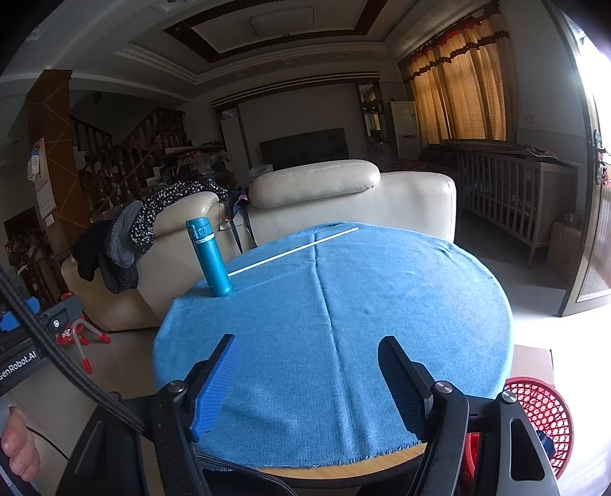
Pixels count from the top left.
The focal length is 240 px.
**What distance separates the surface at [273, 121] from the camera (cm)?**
That's 427.3 centimetres.

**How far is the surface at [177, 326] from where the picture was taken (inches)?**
About 21.0 inches.

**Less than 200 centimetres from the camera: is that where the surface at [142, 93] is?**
no

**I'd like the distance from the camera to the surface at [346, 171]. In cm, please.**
89.6 centimetres, roughly.

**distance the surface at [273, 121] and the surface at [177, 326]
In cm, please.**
Straight line: 460.4 centimetres.

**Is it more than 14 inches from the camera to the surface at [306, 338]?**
yes

